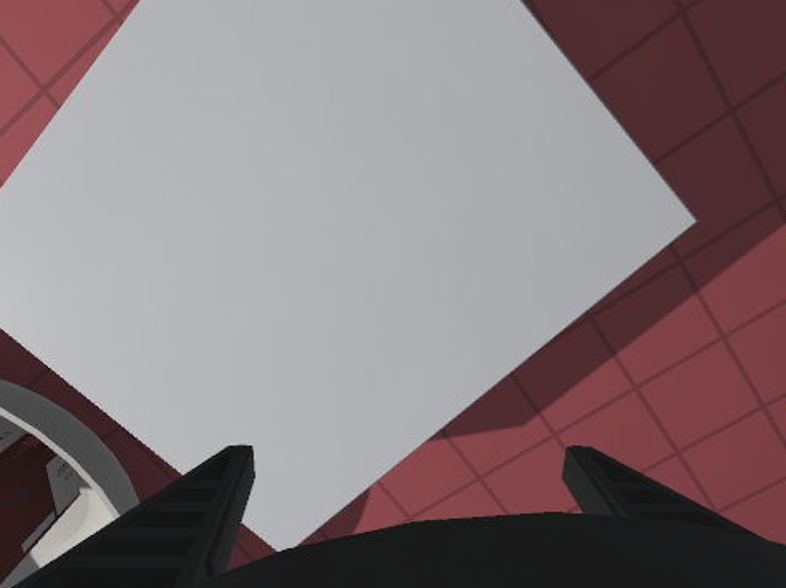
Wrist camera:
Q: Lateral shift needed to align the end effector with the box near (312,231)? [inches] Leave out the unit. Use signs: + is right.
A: -1.0
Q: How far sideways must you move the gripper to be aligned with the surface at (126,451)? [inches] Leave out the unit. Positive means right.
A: -5.3
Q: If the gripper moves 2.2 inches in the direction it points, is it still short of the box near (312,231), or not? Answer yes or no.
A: yes
